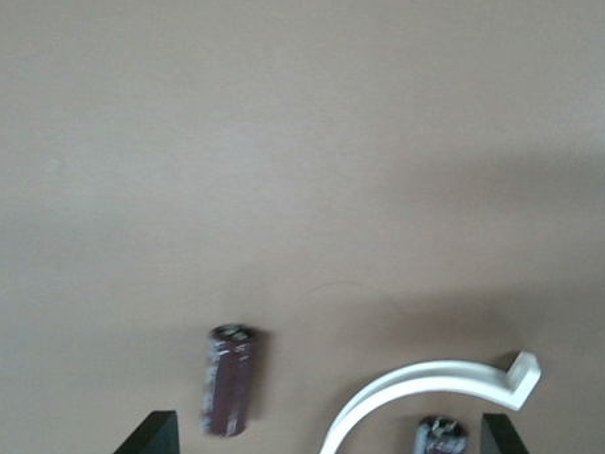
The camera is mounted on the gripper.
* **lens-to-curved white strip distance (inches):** 11.4
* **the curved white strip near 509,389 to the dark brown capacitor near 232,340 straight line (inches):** 6.4
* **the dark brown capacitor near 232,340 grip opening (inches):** 1.0
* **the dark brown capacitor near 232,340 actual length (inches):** 2.6
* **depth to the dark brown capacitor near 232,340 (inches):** 11.9
